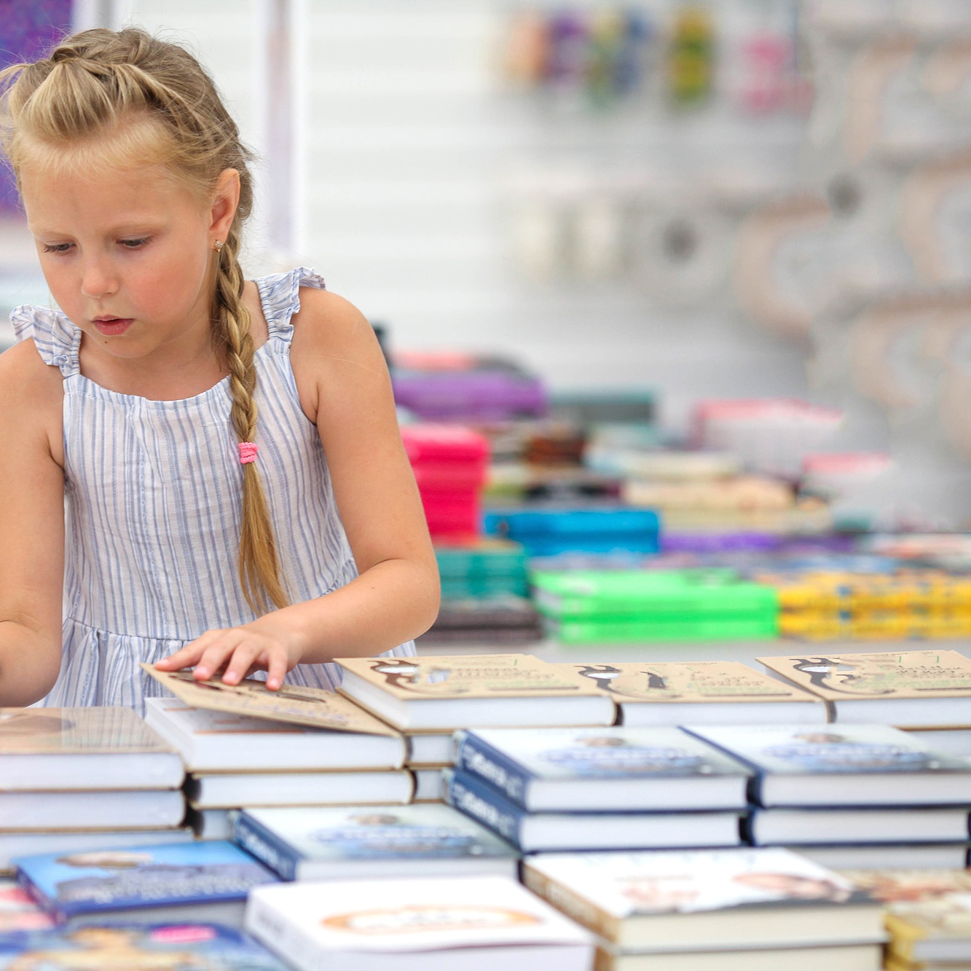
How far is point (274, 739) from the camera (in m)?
2.904
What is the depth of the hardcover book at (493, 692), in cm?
295.3
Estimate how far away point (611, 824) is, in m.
2.840
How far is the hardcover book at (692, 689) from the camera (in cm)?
299.3
